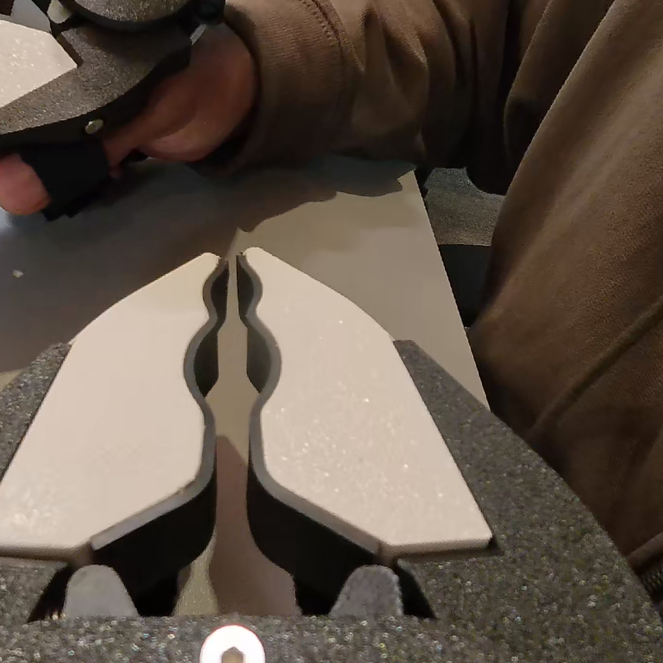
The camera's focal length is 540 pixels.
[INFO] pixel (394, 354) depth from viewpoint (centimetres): 10
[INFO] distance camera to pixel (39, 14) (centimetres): 31
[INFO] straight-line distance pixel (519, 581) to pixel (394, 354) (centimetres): 4
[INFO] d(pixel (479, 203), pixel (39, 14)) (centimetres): 168
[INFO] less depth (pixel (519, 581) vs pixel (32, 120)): pixel (519, 581)
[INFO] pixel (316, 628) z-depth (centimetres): 5
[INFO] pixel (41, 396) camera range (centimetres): 8
